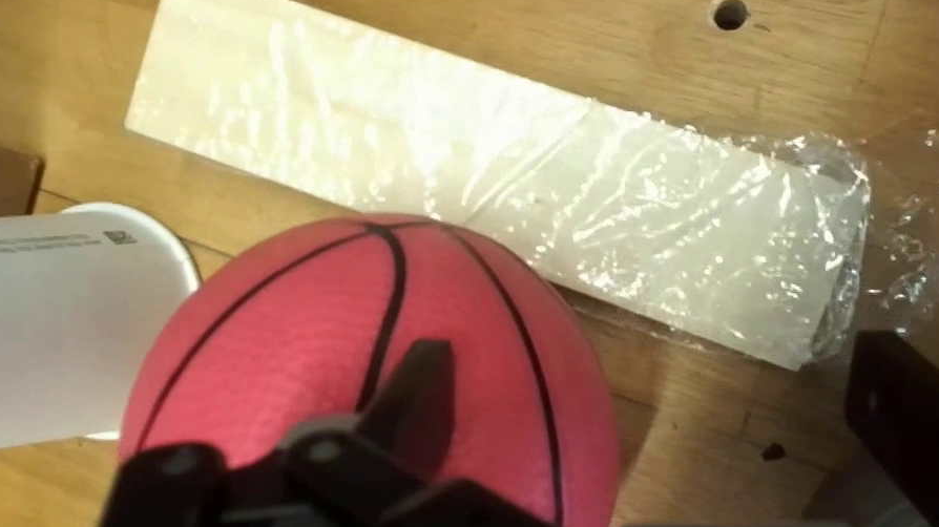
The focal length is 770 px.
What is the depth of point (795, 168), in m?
0.201
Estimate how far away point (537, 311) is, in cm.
17.3
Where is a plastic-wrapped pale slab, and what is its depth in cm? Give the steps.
Position in the image: (500, 163)
Edge pixels: (143, 61), (858, 280)
Size in the image = √((858 − 143)² + (280 − 61)²) = 748 px
Physical size ≈ 21.6 cm
Distance = focal length × physical size / size in the image = 770 × 21.6 / 748 = 22.2 cm
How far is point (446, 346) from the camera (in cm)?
14.7
